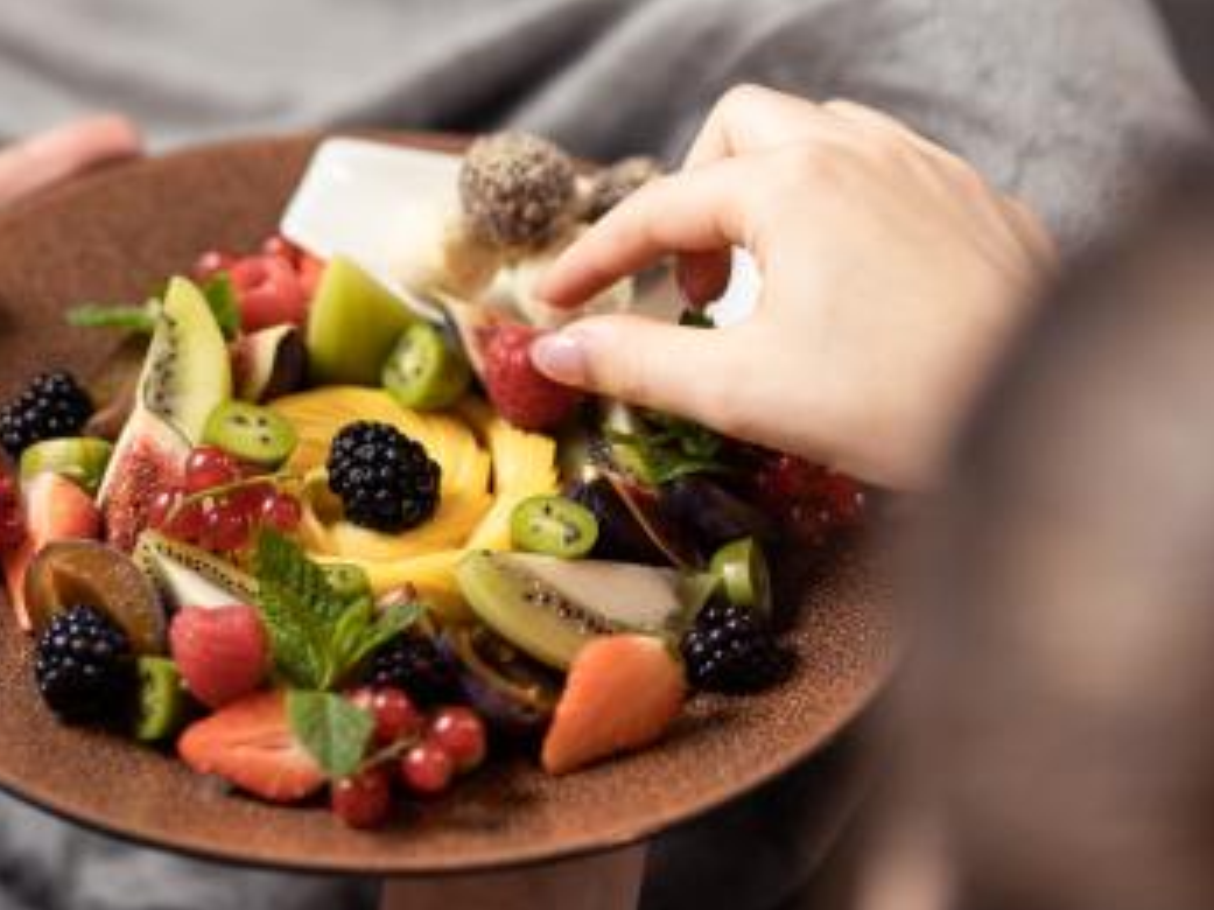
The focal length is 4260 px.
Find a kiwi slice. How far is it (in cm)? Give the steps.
Position in the image: (575, 600)
Endpoints: (460, 593), (701, 603)
Size in the image = √((701 − 460)² + (603 − 593)²) = 241 px
Actual size ≈ 5.9 cm
Depth = focal length × actual size / size in the image = 4260 × 5.9 / 241 = 104.3 cm
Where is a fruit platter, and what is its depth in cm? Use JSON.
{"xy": [323, 523], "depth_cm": 108.4}
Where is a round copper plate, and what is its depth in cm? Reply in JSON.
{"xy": [117, 778], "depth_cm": 100.8}
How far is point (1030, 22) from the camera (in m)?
1.261
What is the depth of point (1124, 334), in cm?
83.8
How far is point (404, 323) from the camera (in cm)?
113.6
